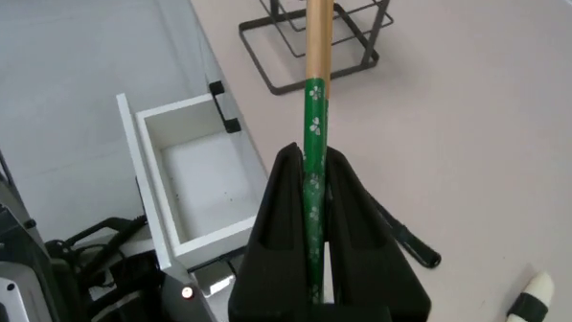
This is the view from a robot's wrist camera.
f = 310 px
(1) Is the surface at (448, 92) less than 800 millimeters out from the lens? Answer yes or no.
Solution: yes
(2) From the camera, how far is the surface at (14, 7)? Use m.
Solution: Roughly 1.46 meters.
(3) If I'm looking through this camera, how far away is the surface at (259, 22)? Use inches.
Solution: About 16 inches.
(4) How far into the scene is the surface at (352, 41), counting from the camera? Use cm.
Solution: 41 centimeters from the camera.
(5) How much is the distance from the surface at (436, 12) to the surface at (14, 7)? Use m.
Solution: Around 1.87 meters.
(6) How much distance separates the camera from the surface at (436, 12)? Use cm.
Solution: Around 47 centimeters.
